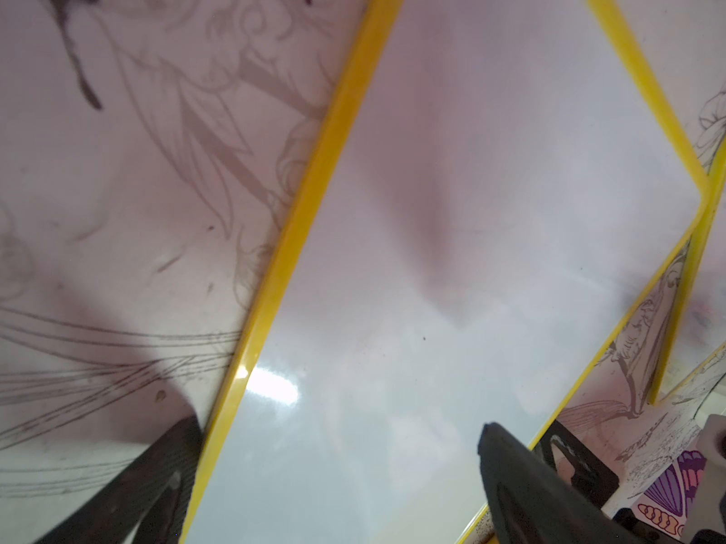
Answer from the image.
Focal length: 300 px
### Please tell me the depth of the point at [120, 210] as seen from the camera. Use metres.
That's 0.060 metres.

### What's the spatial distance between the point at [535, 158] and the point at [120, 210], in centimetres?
About 11.9 centimetres apart.

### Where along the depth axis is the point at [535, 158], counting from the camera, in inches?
4.2 inches from the camera.

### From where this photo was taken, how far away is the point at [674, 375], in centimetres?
I'd estimate 33.4 centimetres.

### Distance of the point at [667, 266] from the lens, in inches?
I'd estimate 8.1 inches.

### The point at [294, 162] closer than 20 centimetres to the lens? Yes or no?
yes

